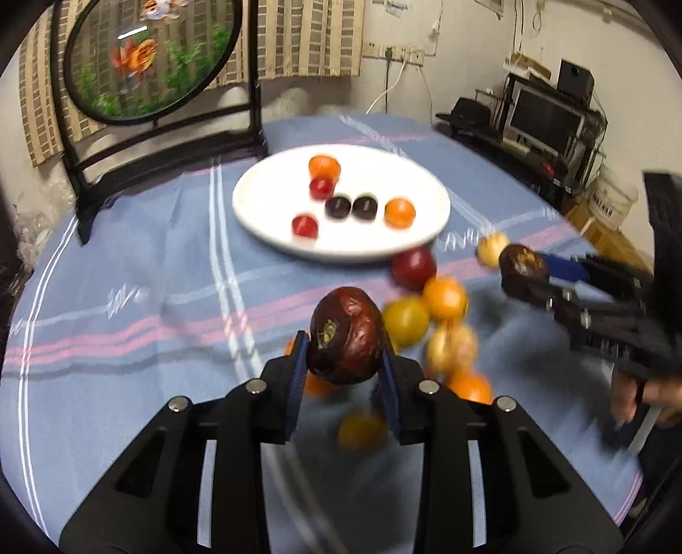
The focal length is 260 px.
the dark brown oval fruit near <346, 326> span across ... 34 millimetres
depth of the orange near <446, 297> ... 187 millimetres
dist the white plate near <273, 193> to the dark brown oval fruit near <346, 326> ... 253 millimetres
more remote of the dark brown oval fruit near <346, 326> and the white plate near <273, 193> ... The white plate
